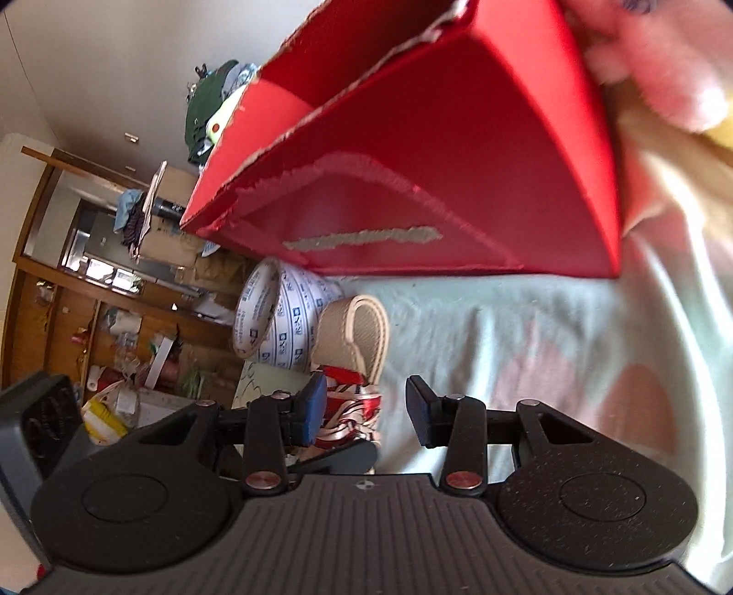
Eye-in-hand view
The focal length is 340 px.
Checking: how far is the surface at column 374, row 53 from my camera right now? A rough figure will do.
24cm
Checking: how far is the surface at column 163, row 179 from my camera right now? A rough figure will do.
107cm
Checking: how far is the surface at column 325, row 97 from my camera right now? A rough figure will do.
32cm
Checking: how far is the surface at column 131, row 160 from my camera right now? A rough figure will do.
160cm
